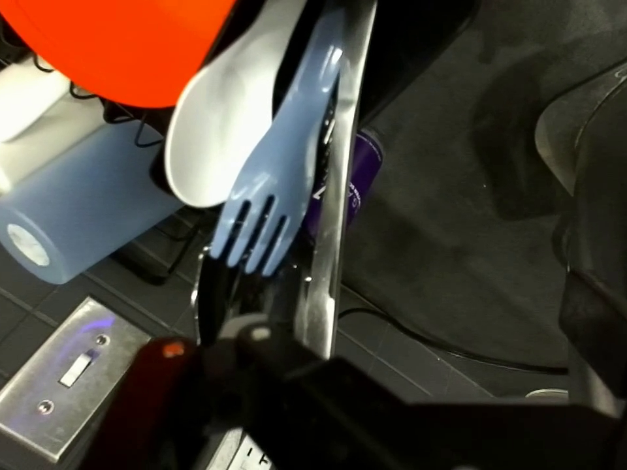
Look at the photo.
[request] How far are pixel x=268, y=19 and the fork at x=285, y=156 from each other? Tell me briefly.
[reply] Best guess: 4.6 cm.
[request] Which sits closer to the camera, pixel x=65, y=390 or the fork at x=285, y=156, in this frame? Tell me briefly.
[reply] The nearer one is the fork at x=285, y=156.
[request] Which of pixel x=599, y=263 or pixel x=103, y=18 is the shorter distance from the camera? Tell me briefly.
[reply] Looks like pixel x=599, y=263.
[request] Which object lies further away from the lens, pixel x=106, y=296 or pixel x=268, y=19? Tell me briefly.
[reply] pixel x=106, y=296
